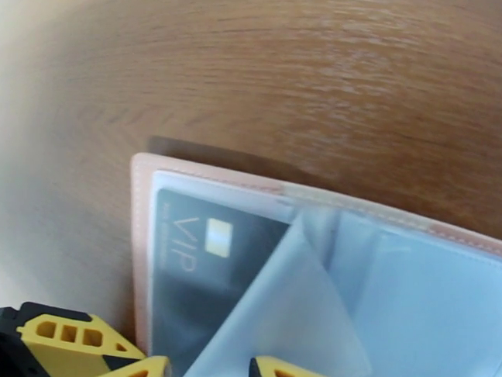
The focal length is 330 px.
Which side of the black VIP card located at 212,247, right or left as the camera sees it, would you poke so that it slides closer to the small pink stitched folding wallet located at 438,297?
A: left
B: right
A
A stop to keep the small pink stitched folding wallet located at 438,297 from being dragged toward the gripper should go on which side of the small pink stitched folding wallet located at 438,297, right or left, in the camera's view?
A: right
B: left
B
